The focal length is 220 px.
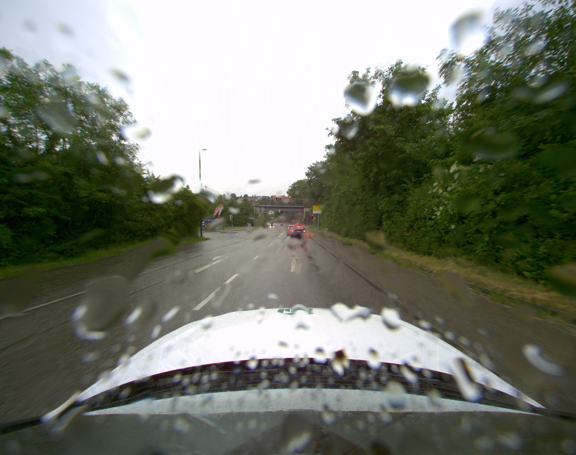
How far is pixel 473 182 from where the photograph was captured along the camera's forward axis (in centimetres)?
618

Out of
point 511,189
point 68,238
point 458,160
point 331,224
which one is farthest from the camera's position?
point 331,224

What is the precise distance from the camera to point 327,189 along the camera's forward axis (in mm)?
43257

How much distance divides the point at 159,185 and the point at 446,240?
20.3 metres

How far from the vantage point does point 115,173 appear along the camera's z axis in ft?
46.2

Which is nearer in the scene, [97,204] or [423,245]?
[423,245]

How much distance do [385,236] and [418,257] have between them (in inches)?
145

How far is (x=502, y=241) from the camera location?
5629 millimetres

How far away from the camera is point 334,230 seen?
27.0 m

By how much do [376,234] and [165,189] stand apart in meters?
17.5

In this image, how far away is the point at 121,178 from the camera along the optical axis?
1344 cm

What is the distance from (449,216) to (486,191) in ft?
5.20

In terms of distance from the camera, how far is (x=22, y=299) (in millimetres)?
4813

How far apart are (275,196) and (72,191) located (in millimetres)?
29755

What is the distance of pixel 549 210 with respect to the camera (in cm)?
435

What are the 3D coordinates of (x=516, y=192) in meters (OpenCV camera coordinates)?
(5.55, -0.83, 5.17)

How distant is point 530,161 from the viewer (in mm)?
5017

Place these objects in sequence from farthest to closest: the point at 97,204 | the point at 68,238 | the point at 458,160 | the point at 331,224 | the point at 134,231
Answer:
the point at 331,224, the point at 134,231, the point at 97,204, the point at 68,238, the point at 458,160

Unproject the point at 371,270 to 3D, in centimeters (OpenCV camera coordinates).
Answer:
(265, 133, 683)

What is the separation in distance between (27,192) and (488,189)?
15.9 m

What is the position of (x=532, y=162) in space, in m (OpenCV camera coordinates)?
(5.79, -1.52, 5.01)

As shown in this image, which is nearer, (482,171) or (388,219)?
(482,171)

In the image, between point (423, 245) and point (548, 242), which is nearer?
point (548, 242)
